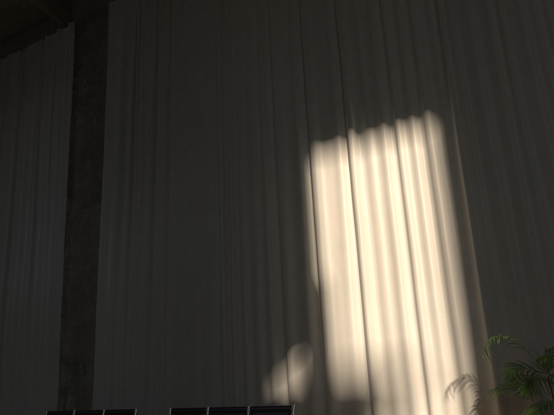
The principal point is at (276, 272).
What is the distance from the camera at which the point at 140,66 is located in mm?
8849

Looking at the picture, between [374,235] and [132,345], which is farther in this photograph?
[132,345]

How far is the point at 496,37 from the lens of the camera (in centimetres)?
596

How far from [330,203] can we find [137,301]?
3594 millimetres

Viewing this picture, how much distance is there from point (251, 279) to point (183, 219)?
1.66 meters

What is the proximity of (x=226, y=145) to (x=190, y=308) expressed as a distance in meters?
2.68

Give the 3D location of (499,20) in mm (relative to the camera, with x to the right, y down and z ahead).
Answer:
(2793, -3159, 5979)

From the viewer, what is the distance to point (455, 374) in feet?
18.1

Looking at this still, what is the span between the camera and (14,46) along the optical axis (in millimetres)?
11174

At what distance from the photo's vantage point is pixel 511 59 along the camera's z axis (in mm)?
5809

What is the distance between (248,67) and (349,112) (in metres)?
2.09

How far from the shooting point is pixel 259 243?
22.9 feet

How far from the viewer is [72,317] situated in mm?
8702

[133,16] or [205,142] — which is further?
[133,16]

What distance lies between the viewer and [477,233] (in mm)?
5659

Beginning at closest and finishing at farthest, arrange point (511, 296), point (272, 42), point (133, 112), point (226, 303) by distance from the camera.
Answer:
1. point (511, 296)
2. point (226, 303)
3. point (272, 42)
4. point (133, 112)

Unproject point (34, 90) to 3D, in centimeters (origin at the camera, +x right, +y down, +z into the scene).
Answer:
(-522, -390, 1023)

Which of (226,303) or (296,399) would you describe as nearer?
(296,399)

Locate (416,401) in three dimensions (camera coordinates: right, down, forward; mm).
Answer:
(1643, 1536, 5609)

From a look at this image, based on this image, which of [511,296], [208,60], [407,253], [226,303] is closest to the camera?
[511,296]

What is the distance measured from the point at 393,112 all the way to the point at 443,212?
5.24 feet

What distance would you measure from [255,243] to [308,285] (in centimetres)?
107

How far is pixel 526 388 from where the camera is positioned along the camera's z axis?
4.42 meters
